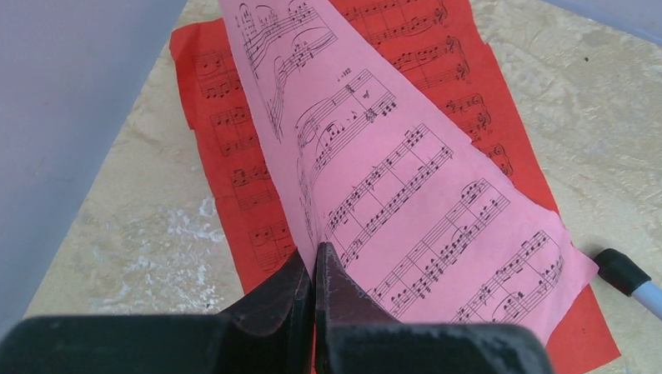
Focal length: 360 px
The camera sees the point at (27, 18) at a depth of 0.25 meters.
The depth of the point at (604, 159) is 0.24 meters.
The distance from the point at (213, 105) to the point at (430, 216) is 0.16 meters.
